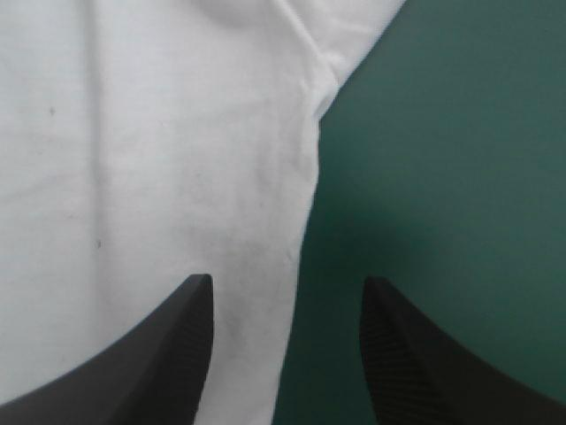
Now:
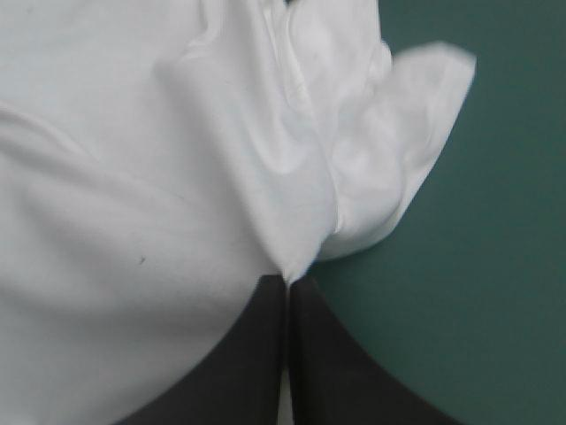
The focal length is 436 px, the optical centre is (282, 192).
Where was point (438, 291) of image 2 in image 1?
[436, 131]
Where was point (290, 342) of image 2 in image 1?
on the gripper
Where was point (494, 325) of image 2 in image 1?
[526, 168]
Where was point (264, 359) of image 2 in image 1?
on the gripper
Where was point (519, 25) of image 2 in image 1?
out of view
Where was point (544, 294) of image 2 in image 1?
out of view
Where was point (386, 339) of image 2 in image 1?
[359, 217]
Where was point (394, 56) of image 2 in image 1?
out of view
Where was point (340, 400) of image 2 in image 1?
on the gripper
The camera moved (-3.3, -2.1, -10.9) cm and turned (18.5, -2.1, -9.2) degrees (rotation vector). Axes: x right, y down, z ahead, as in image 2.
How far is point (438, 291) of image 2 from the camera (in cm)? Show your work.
In image 1: (436, 131)
Lens distortion: small
Corrected for the turn = (436, 131) rotated by (-18.5, 2.1, 9.2) degrees = (453, 300)
Shift in x = 453 - 438 = 15 px
Pixels from centre = 453 - 282 = 171 px
Depth = (focal length * move right - pixels from centre * move ahead) / shift = (436 * (-3.3) - 171 * (-10.9)) / 15 = (-1438.8 - (-1863.9)) / 15 = 425.1 / 15 = 28.3 cm
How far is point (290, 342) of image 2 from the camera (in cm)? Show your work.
In image 1: it moves with the camera, so can't triangulate
Depth by eye ≈ 10.5 cm
